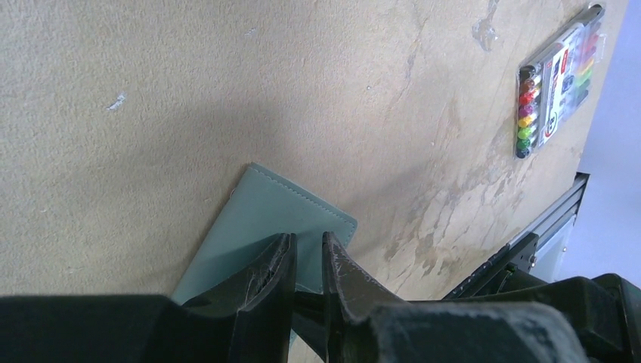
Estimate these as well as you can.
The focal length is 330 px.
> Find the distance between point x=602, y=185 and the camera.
0.534 meters
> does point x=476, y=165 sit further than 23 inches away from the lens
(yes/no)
No
